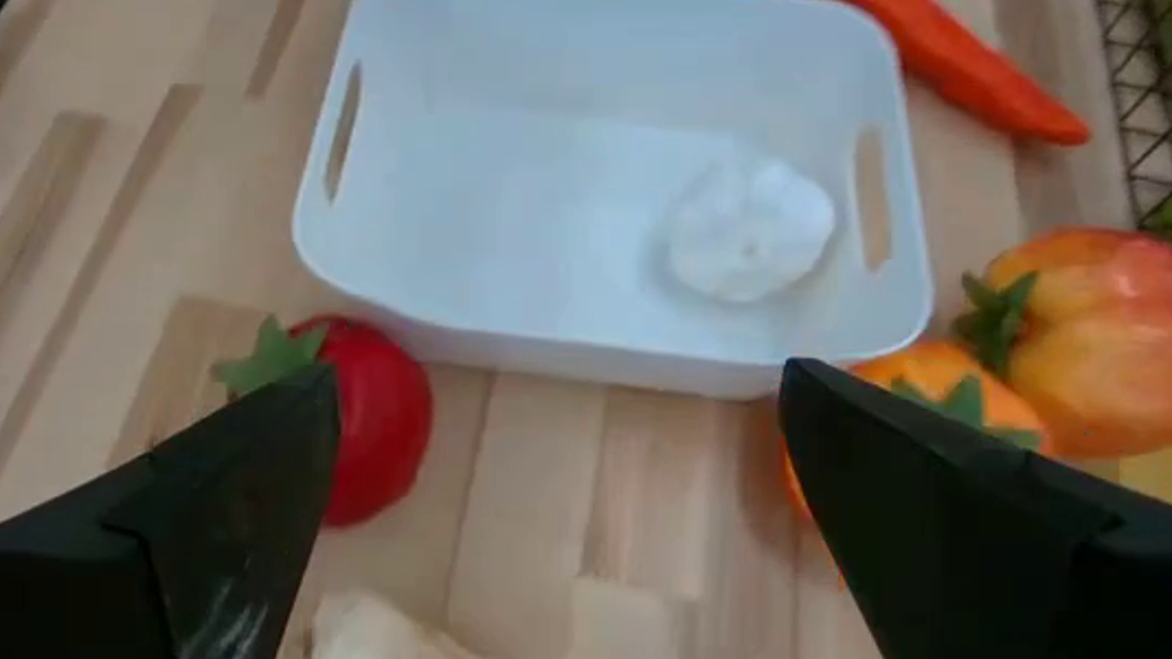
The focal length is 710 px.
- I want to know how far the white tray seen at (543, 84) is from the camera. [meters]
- 0.314 m or so.
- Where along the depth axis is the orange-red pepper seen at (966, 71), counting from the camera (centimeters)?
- Close to 33.0 cm.
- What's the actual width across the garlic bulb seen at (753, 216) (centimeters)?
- That'd be about 5.3 cm.
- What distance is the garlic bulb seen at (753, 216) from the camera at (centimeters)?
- Its depth is about 25.7 cm.
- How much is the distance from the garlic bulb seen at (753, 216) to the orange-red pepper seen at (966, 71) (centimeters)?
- My estimate is 16.5 cm.
